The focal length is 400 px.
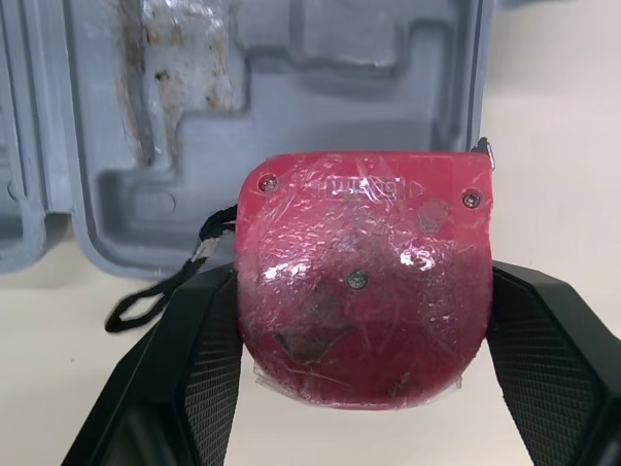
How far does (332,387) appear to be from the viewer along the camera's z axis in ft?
0.28

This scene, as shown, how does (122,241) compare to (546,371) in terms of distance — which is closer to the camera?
(546,371)

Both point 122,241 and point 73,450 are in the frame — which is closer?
point 73,450

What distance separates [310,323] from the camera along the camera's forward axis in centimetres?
8.6

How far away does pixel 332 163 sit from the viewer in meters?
0.09

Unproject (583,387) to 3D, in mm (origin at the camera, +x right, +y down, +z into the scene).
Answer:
(42, 24, 60)

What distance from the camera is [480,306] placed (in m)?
0.09

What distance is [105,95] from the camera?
0.393 feet

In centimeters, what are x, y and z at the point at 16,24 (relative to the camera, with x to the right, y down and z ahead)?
(-8.0, -5.7, 11.3)

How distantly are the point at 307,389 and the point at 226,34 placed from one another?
10.6 centimetres

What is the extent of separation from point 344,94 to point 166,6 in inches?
2.40

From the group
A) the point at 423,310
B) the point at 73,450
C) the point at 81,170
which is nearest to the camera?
the point at 73,450

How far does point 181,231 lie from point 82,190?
0.03m

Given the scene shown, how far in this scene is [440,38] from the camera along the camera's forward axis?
125 millimetres

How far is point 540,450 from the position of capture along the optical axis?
7.2 centimetres

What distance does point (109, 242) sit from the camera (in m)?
0.13

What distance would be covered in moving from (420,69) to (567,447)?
4.29 inches

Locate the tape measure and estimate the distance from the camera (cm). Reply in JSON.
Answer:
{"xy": [360, 295], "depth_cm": 8.6}
